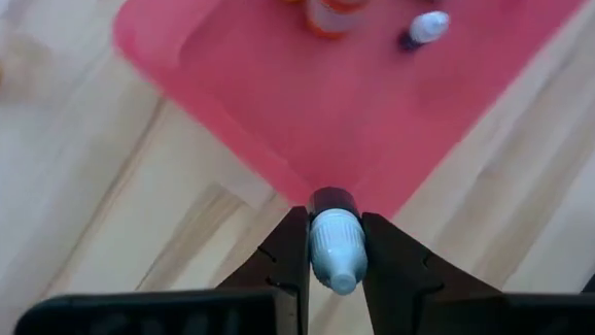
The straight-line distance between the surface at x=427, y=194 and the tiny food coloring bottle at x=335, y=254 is 9.0 inches.
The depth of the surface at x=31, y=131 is 10.0 inches.
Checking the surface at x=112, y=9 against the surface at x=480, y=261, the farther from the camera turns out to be the surface at x=480, y=261.
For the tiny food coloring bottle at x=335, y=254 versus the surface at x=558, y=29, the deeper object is the surface at x=558, y=29.
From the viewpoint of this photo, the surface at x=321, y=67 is 10.4 inches away.
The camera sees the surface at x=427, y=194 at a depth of 11.4 inches.
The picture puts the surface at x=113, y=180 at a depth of 10.3 inches.
